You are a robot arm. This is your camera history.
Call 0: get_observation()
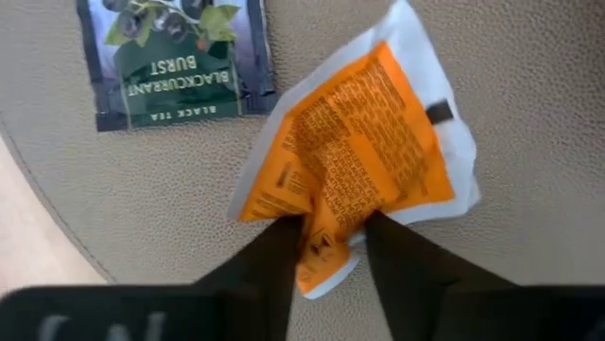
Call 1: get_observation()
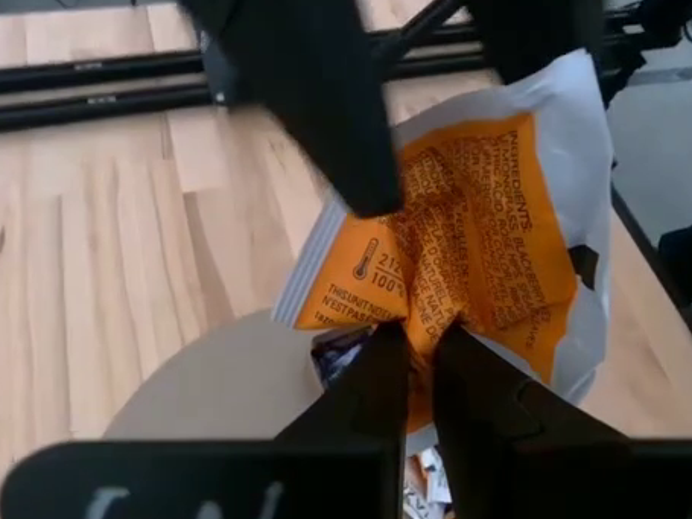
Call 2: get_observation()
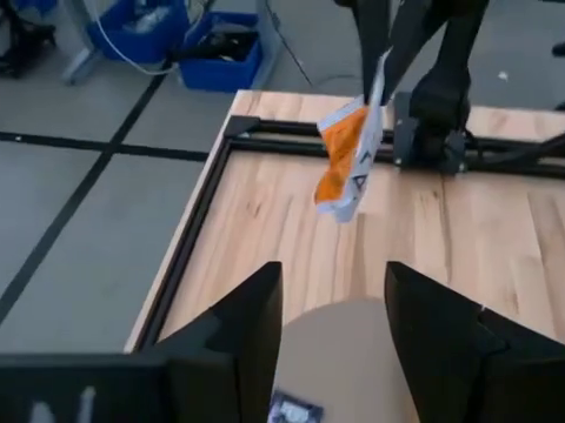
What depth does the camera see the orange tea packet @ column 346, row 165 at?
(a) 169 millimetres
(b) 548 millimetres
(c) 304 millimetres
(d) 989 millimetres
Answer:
(a)
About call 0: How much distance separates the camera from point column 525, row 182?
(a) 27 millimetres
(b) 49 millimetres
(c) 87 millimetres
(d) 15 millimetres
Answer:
(c)
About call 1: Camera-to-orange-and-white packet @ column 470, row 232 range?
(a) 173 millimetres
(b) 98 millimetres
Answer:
(b)
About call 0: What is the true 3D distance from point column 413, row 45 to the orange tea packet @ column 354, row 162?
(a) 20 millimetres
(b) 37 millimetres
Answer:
(b)
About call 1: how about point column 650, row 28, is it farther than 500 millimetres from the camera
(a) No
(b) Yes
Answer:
(b)
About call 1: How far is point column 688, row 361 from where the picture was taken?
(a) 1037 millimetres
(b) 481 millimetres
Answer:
(b)
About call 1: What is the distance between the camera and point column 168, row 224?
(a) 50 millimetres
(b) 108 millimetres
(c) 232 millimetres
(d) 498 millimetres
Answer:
(d)
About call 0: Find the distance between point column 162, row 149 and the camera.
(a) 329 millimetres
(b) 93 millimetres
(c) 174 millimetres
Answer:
(b)
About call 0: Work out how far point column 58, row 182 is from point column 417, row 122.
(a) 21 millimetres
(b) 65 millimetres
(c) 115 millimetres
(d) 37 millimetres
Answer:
(c)
